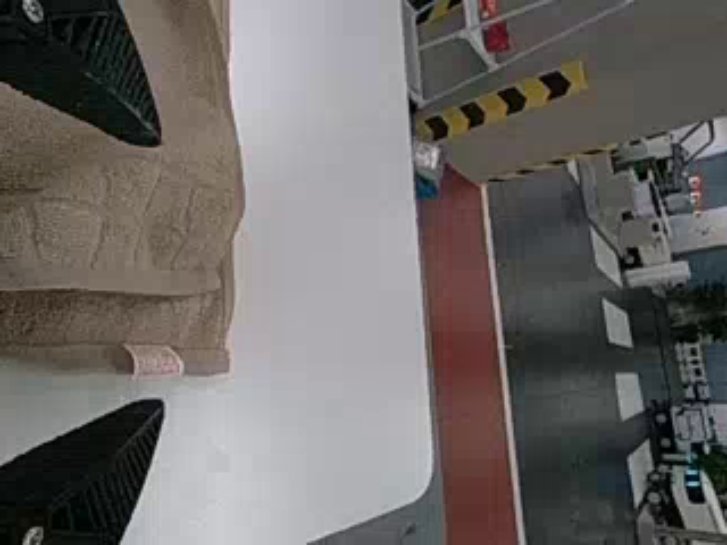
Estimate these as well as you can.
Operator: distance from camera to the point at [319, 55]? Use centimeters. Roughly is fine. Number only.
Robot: 45
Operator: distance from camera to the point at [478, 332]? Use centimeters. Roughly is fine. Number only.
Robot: 279
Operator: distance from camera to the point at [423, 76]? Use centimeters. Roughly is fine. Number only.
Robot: 243
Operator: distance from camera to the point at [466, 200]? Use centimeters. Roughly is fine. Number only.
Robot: 300
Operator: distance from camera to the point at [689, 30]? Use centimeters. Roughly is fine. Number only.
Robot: 180
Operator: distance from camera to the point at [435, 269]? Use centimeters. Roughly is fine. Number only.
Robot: 248
